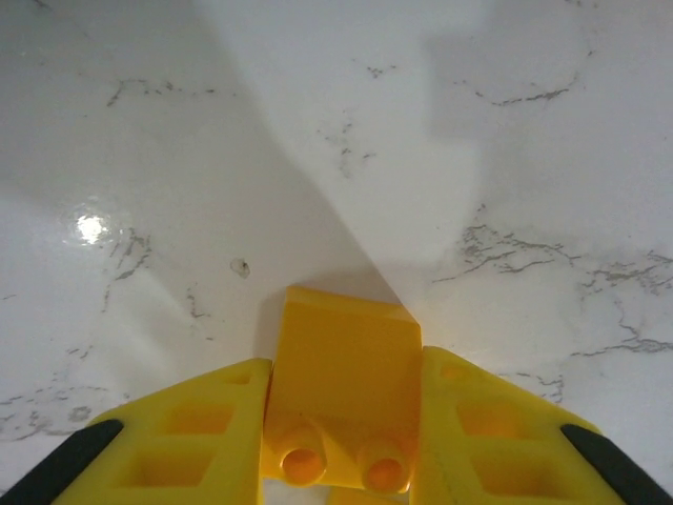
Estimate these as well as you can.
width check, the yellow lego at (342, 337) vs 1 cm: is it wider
yep

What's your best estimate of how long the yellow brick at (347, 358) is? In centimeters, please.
4.0

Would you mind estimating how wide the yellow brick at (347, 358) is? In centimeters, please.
2.8

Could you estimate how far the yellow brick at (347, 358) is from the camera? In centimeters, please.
8.6

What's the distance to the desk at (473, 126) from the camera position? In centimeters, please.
9.9

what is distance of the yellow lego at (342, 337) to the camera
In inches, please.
3.5

